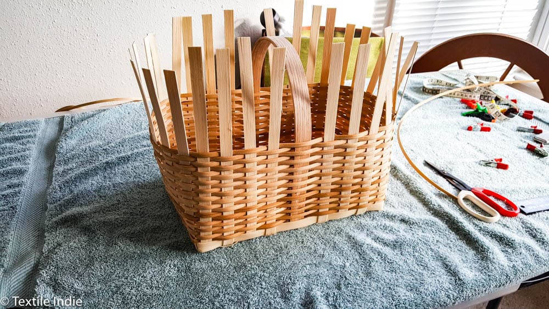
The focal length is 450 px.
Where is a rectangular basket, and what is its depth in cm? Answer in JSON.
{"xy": [270, 140], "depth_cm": 56.3}
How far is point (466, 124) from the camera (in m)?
0.979
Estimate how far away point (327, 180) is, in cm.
62.4
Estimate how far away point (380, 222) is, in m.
0.682
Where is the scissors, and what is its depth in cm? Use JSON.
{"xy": [480, 198], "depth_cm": 73.4}
